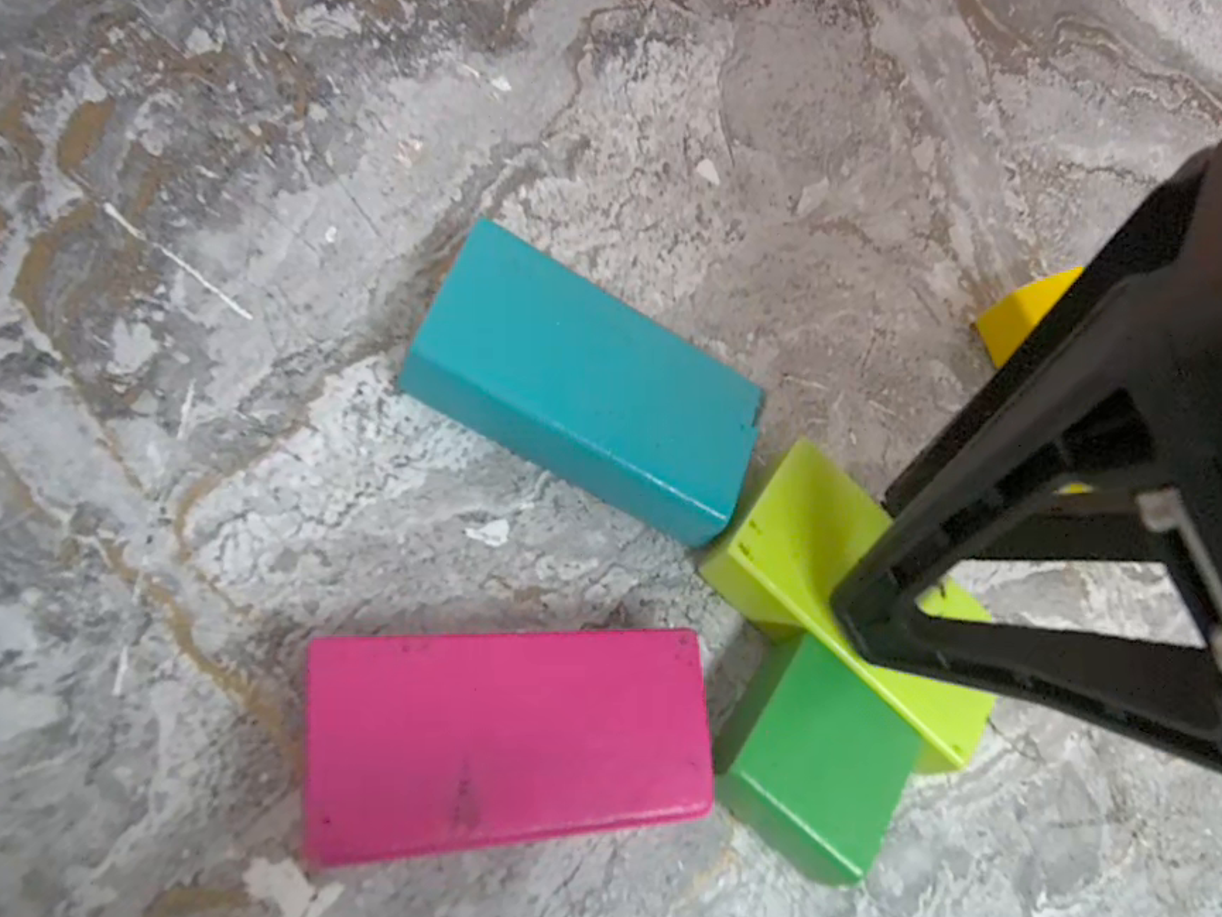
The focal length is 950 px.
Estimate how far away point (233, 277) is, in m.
0.15
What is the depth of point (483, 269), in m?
0.16
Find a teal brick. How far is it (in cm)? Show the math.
Pixel: (534, 355)
Edge pixels: (434, 300), (746, 468)
Size in the image = √((746 - 434)² + (468 - 300)²) = 354 px
Physical size ≈ 5.8 cm
Depth = focal length · physical size / size in the image = 950 · 5.8 / 354 = 15.6 cm
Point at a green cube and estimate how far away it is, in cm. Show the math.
Pixel: (817, 743)
Edge pixels: (741, 698), (889, 820)
Size in the image = √((889 - 741)² + (820 - 698)²) = 192 px
Physical size ≈ 3.2 cm
Depth = focal length · physical size / size in the image = 950 · 3.2 / 192 = 15.8 cm
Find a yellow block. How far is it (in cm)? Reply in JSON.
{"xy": [808, 524], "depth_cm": 17.1}
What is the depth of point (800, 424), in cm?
19.8
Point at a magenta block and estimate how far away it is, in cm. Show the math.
Pixel: (469, 736)
Edge pixels: (307, 752), (709, 740)
Size in the image = √((709 - 307)² + (752 - 740)²) = 402 px
Physical size ≈ 5.8 cm
Depth = focal length · physical size / size in the image = 950 · 5.8 / 402 = 13.7 cm
